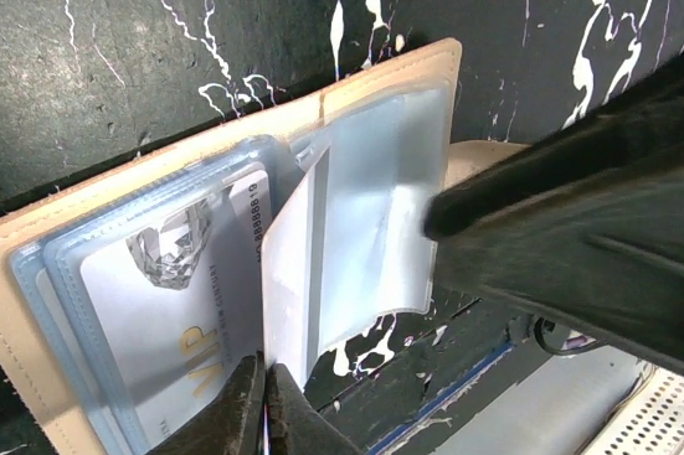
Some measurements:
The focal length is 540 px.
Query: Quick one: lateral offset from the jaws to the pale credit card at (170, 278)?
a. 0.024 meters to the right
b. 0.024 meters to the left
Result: b
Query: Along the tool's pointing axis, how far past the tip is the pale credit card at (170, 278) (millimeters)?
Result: 12 millimeters.
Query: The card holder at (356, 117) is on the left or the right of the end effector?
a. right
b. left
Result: a
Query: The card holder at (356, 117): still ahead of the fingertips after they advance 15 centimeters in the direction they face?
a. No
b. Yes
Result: a
